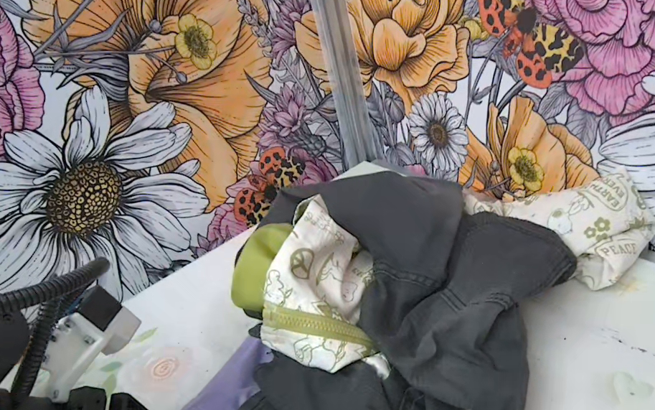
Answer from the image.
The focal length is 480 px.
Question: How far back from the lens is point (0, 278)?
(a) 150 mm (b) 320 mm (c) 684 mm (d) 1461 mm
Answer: (c) 684 mm

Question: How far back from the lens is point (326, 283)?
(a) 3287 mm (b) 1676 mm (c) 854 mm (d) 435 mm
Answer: (d) 435 mm

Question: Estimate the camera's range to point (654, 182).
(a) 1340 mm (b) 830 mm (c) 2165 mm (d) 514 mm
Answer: (d) 514 mm

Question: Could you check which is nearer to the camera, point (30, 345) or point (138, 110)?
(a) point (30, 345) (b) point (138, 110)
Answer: (a) point (30, 345)

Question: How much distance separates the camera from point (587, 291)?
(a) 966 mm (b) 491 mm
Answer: (b) 491 mm

